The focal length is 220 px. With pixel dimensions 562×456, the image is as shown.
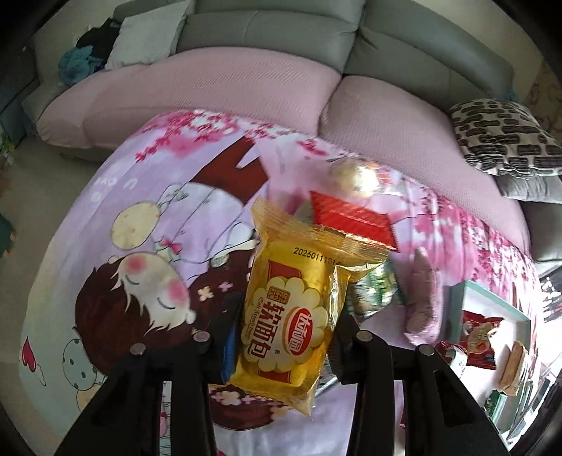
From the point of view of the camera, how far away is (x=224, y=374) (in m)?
0.066

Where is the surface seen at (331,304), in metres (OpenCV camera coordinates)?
(0.022, 0.027, 0.087)

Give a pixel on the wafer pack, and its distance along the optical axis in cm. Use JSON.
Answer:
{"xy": [351, 218], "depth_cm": 22.4}

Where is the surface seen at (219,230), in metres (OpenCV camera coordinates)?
(-0.062, -0.011, 0.215)

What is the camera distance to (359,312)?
7.35 inches

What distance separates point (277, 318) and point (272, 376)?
1.08 inches

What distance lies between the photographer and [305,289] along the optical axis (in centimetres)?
8.4

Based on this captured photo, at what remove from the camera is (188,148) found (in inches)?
10.52

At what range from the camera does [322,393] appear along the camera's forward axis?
163 millimetres

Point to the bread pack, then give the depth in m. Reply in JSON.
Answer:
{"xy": [292, 316], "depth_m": 0.082}

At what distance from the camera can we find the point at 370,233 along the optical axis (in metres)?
0.224

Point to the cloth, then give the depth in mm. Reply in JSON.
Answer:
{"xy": [148, 182], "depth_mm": 231}

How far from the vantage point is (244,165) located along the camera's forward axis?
0.260 metres

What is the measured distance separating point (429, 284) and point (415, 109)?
56.5 centimetres

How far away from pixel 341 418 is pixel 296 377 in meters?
0.143

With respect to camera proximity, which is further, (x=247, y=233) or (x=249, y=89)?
(x=249, y=89)

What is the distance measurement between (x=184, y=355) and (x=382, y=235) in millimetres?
231

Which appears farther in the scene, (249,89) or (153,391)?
(249,89)

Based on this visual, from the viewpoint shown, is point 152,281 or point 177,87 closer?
point 152,281

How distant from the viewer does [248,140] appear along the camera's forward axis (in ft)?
0.943
